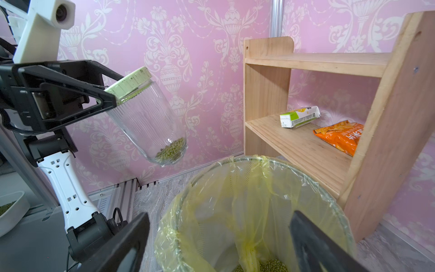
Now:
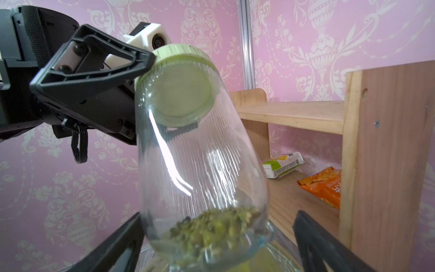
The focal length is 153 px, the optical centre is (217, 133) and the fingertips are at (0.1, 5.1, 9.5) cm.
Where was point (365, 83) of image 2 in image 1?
[421, 26]
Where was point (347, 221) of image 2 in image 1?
[362, 151]
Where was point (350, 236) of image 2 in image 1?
[361, 163]
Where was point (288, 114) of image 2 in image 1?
[326, 61]
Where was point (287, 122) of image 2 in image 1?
[325, 68]
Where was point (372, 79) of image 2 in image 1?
[429, 22]
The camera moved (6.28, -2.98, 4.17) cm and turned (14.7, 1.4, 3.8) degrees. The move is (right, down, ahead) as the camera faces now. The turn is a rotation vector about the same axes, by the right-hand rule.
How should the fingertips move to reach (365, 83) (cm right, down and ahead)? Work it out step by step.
In image 1: (421, 26)
Lens distortion: small, but non-square pixels can throw off triangulation
Estimated depth ≈ 15.3 cm
Right of the camera ≈ 14.9 cm
Down from the camera ≈ -4.7 cm
Offset = (right, down, depth) − fingertips = (14.9, -4.7, 15.3) − (0.1, 5.1, 9.5) = (14.8, -9.8, 5.8) cm
Between the fingers? no
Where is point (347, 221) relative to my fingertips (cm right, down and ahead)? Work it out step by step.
In image 1: (362, 151)
Lens distortion: small, but non-square pixels can throw off triangulation
Estimated depth ≈ 18.9 cm
Right of the camera ≈ 16.1 cm
Down from the camera ≈ 10.2 cm
Offset = (right, down, depth) − fingertips = (16.1, 10.2, 18.9) − (0.1, 5.1, 9.5) = (16.0, 5.1, 9.4) cm
Between the fingers? no
